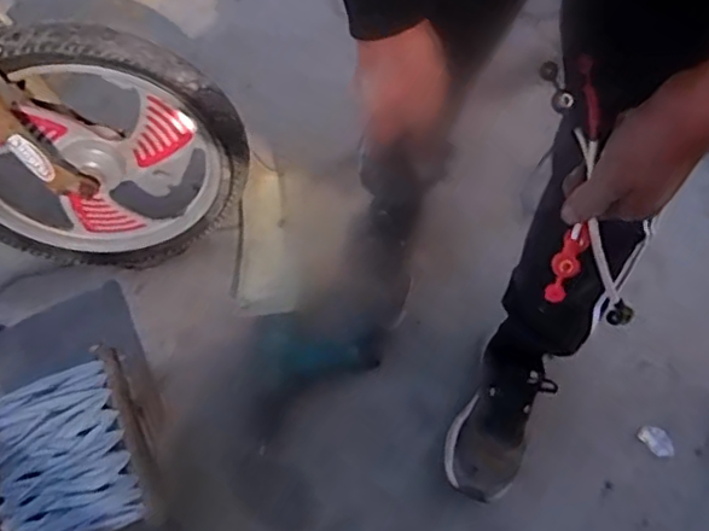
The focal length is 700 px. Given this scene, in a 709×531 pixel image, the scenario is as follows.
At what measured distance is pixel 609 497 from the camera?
1.068 m

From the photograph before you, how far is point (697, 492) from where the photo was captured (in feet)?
3.473

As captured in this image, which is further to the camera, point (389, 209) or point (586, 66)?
point (389, 209)

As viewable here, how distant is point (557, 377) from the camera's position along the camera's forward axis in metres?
1.164

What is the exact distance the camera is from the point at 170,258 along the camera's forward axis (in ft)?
3.909

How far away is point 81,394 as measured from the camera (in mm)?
969

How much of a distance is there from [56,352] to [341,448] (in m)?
0.461

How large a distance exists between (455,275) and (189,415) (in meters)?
0.474

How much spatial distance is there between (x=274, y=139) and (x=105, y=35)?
456 mm

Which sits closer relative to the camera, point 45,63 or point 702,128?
point 702,128

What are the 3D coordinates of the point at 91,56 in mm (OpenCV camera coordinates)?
(-327, -261, 857)

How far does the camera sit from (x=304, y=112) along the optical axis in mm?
1302

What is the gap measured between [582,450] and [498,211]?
39.7 centimetres

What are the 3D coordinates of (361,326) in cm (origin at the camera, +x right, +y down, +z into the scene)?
(1.2, 9.2, 112.7)

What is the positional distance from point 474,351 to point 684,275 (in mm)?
398

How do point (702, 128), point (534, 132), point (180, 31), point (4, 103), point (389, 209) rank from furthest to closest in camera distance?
1. point (180, 31)
2. point (534, 132)
3. point (389, 209)
4. point (4, 103)
5. point (702, 128)

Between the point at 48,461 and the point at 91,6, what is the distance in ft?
2.843

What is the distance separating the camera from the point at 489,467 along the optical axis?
3.274 feet

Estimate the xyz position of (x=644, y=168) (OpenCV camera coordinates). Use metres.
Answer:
(0.186, -0.063, 0.442)

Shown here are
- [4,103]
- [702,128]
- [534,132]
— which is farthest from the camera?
[534,132]

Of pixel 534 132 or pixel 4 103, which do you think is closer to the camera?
pixel 4 103

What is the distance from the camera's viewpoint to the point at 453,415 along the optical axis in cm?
109.7

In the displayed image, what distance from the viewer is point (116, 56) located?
864mm
